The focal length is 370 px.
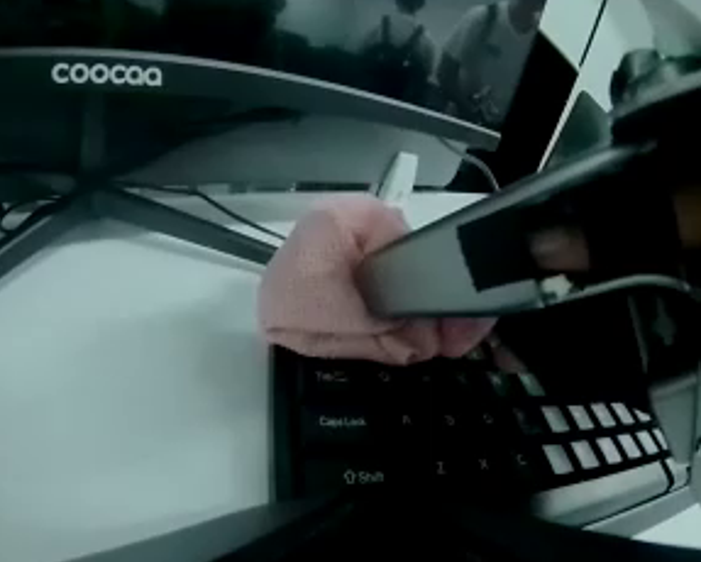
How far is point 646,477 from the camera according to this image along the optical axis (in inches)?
5.60

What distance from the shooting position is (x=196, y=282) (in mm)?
215

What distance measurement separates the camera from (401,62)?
0.727 ft

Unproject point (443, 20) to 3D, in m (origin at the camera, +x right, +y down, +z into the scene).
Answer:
(0.061, -0.177, 0.219)

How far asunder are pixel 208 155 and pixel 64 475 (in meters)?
0.243

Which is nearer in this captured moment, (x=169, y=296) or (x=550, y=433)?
(x=550, y=433)

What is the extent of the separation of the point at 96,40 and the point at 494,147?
322mm

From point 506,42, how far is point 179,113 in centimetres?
25.8

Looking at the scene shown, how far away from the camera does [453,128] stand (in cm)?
28.3

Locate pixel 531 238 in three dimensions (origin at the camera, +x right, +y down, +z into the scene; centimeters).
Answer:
(4.7, -1.2, 9.0)

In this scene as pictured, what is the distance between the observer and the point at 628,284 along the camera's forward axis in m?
0.081

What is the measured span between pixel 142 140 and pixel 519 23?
0.305 m

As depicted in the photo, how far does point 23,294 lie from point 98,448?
10.9 cm

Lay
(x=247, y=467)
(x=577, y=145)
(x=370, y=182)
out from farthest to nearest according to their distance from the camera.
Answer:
1. (x=577, y=145)
2. (x=370, y=182)
3. (x=247, y=467)

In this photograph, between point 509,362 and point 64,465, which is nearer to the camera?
point 64,465

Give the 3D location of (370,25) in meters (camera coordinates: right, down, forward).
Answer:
(0.010, -0.149, 0.193)

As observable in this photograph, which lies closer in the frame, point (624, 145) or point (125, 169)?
point (624, 145)

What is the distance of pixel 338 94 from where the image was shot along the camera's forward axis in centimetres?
20.7

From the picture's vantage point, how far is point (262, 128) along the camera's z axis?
0.943 ft

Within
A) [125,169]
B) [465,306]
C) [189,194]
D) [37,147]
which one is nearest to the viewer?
[465,306]

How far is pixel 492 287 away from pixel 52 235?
23.8 centimetres

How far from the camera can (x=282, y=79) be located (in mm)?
181

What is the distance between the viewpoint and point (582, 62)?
113.6 cm
